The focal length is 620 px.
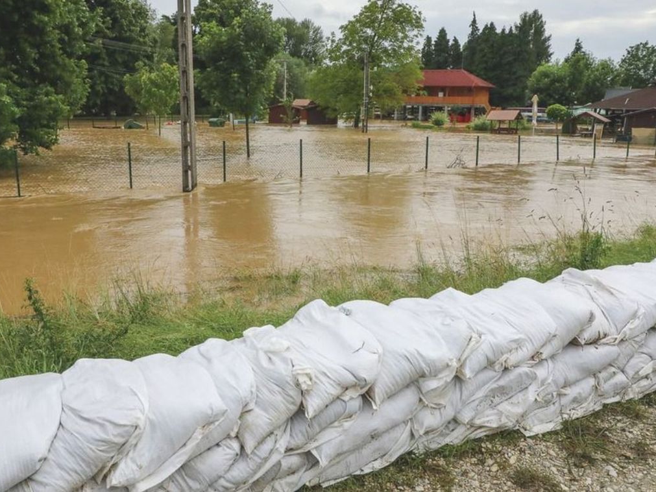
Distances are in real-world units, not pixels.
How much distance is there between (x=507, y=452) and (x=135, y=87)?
4659 cm

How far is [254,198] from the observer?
14432 millimetres

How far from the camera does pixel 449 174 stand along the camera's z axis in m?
19.7

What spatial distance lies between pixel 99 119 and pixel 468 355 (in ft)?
190

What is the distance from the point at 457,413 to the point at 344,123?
58.7m

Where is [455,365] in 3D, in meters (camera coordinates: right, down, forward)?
(0.67, 0.62, 3.26)

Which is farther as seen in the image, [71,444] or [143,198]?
[143,198]

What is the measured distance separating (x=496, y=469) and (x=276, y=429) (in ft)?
4.23

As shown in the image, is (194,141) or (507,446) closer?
(507,446)

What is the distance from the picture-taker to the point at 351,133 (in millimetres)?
44474

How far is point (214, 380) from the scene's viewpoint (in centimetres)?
285

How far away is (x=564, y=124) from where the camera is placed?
150ft

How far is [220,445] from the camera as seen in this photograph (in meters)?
2.79

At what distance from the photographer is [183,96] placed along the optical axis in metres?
14.4

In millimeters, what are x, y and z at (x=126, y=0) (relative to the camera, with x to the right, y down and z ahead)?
(-16815, -20459, 51299)

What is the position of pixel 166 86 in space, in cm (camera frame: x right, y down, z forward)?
(-1087, -1071, 4147)

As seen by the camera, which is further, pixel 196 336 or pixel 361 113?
pixel 361 113

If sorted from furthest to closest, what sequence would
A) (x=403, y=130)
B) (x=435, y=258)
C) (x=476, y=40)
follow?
(x=476, y=40) → (x=403, y=130) → (x=435, y=258)

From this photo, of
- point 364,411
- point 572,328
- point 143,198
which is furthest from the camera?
point 143,198

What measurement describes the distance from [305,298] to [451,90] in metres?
61.6

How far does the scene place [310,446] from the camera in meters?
3.01

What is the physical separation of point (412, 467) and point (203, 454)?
1211 mm

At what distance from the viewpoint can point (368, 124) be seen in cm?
5808
